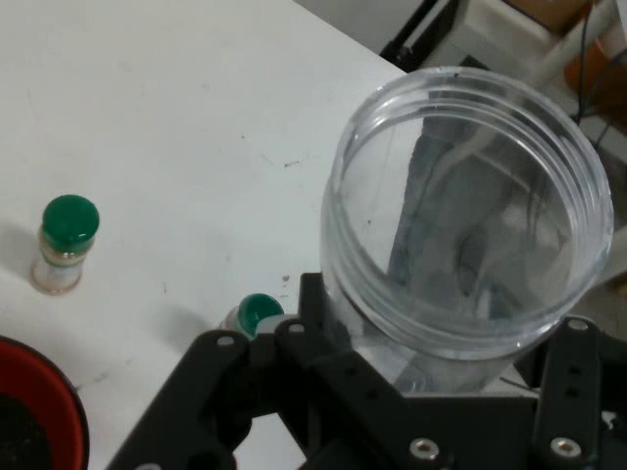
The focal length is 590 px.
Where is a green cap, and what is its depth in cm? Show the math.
Pixel: (71, 217)
Endpoints: (70, 195), (70, 252)
Apparent size = 252 - 195 = 57 px
Actual size ≈ 4.0 cm
Distance from the camera = focal length × actual size / apparent size = 590 × 4.0 / 57 = 41.4 cm
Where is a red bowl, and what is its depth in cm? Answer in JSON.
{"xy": [31, 379], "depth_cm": 40.3}
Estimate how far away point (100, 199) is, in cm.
53.9
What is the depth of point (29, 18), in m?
0.59
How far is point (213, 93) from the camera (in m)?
0.66
